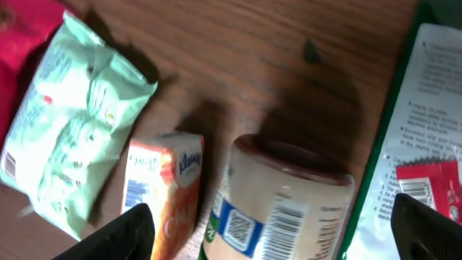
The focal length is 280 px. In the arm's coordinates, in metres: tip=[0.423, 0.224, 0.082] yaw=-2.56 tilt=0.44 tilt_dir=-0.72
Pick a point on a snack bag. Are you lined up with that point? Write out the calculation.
Snack bag: pixel (165, 156)
Where the gripper would land: (271, 204)
Gap right in the picture ≈ -0.053 m
Gap up in the picture ≈ 0.017 m
Picture right, in the arm's axes = (cos(yaw), sin(yaw)) = (cos(-2.56), sin(-2.56)) = (-0.836, -0.549)
Picture up, in the arm's axes = (-sin(yaw), cos(yaw)) = (0.549, -0.836)
Move = gap right × picture right + gap up × picture up = -0.053 × (-0.836, -0.549) + 0.017 × (0.549, -0.836) = (0.054, 0.015) m
Target = tip + move = (0.423, 0.224) + (0.054, 0.015) = (0.477, 0.239) m
Length of the move = √(0.054² + 0.015²) = 0.056 m
Lined up (within 0.02 m)? 0.056 ≥ 0.02, so no
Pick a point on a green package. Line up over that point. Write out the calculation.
Green package: pixel (90, 92)
Where the gripper would land: (271, 204)
Gap right in the picture ≈ -0.115 m
Gap up in the picture ≈ 0.051 m
Picture right, in the arm's axes = (cos(yaw), sin(yaw)) = (cos(-2.56), sin(-2.56)) = (-0.836, -0.549)
Picture up, in the arm's axes = (-sin(yaw), cos(yaw)) = (0.549, -0.836)
Move = gap right × picture right + gap up × picture up = -0.115 × (-0.836, -0.549) + 0.051 × (0.549, -0.836) = (0.124, 0.020) m
Target = tip + move = (0.423, 0.224) + (0.124, 0.020) = (0.547, 0.244) m
Length of the move = √(0.124² + 0.020²) = 0.126 m
Lined up before moving (within 0.02 m)? 0.126 ≥ 0.02, so no
